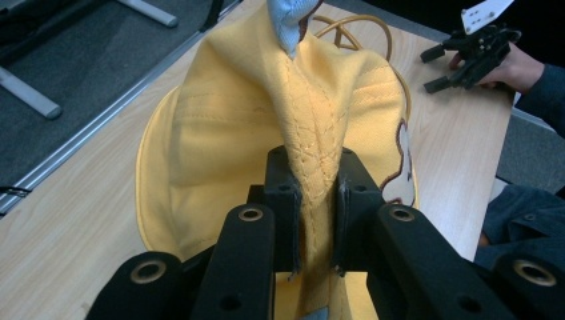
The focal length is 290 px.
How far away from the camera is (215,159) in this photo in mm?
151

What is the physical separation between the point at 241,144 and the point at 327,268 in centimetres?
7.8

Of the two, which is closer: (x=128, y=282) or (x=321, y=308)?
(x=128, y=282)

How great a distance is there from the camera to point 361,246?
3.24 inches

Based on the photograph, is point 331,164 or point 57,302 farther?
point 57,302

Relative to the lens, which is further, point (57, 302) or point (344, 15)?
point (344, 15)

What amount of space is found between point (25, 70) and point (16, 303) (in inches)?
60.92

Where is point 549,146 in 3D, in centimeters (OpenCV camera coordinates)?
(110.4, -5.9, 118.7)

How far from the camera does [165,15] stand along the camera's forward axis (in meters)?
1.57

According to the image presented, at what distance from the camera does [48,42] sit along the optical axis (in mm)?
1524

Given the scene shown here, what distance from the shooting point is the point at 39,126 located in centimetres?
125.6

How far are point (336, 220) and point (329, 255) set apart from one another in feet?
0.04

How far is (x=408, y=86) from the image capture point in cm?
54.4

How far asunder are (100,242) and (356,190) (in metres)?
0.43

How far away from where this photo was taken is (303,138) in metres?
0.09

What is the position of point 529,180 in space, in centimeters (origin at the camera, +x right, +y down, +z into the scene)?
(95.5, 7.9, 110.9)

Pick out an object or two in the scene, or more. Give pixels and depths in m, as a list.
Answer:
- cap [228, 134]: 0.147 m

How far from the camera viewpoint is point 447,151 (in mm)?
472
